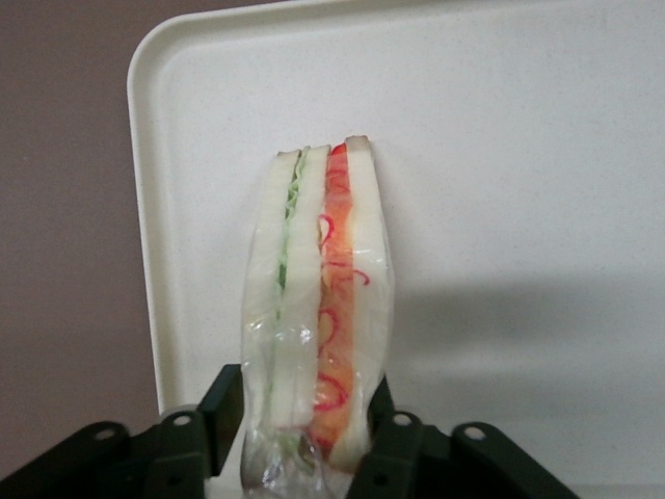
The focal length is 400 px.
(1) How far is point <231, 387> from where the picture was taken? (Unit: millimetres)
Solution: Roughly 141 mm from the viewpoint.
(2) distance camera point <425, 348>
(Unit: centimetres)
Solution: It's about 20.4 cm away.
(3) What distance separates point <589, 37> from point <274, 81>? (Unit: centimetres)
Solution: approx 15.0 cm
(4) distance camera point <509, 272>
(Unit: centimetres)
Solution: Point <509, 272> sits about 19.7 cm away.
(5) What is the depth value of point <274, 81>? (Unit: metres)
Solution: Somewhere near 0.203 m.
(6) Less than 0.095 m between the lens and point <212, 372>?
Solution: no
